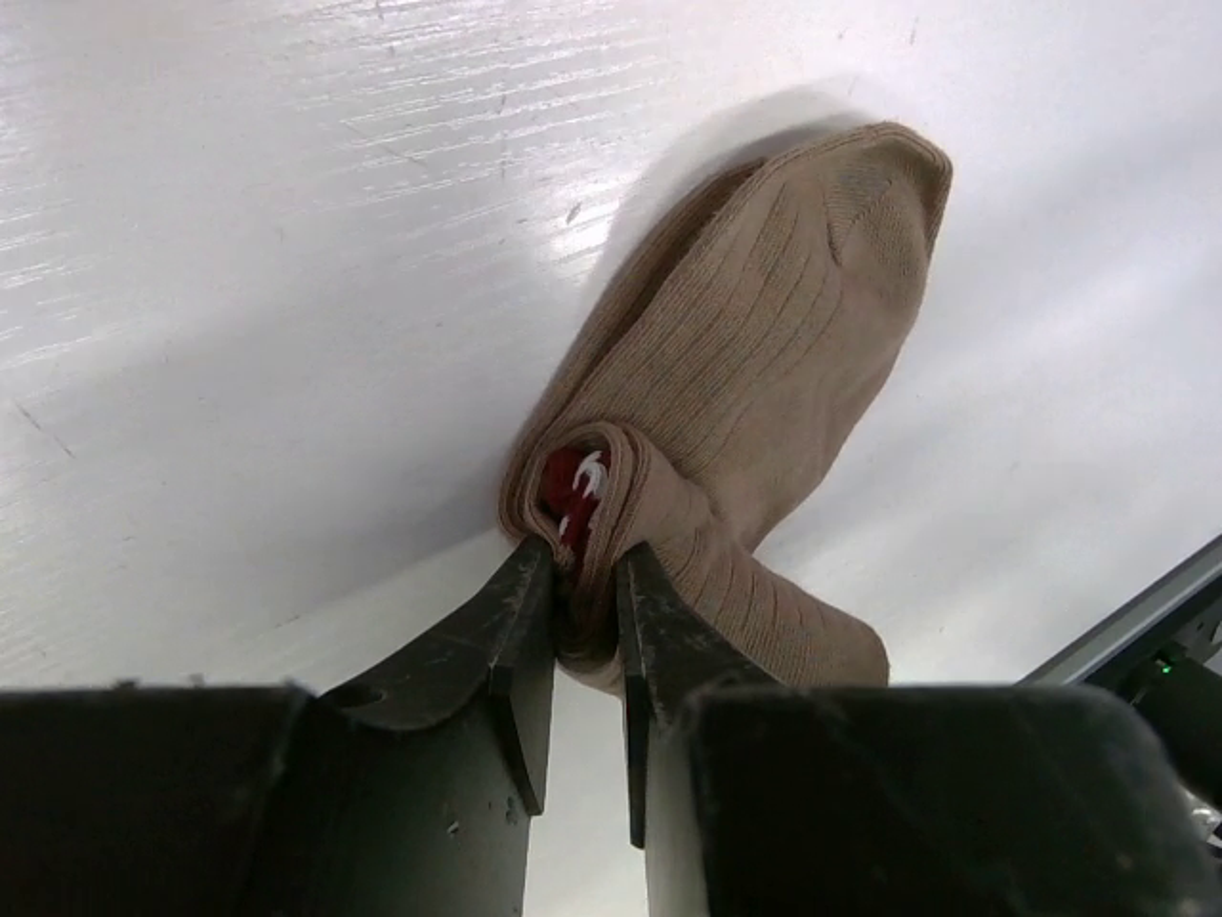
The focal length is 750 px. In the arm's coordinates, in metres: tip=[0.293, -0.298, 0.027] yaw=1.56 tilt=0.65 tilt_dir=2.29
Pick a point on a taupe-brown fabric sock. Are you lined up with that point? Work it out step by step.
Taupe-brown fabric sock: pixel (728, 362)
Spot straight below the gripper: (548, 510)
Gap right in the image ≈ 0.038 m
Gap up in the image ≈ 0.031 m
Image right, in the arm's axes = (cos(yaw), sin(yaw)) = (cos(1.56), sin(1.56)) = (0.011, 1.000)
Image up, in the arm's axes = (-sin(yaw), cos(yaw)) = (-1.000, 0.011)
Move = gap right × image right + gap up × image up = 0.038 × (0.011, 1.000) + 0.031 × (-1.000, 0.011) = (-0.031, 0.038) m
New position = tip + move = (0.293, -0.298) + (-0.031, 0.038) = (0.262, -0.260) m
Distance to move = √((-0.031)² + 0.038²) = 0.049 m
Lined up (within 0.02 m)? 0.049 ≥ 0.02, so no
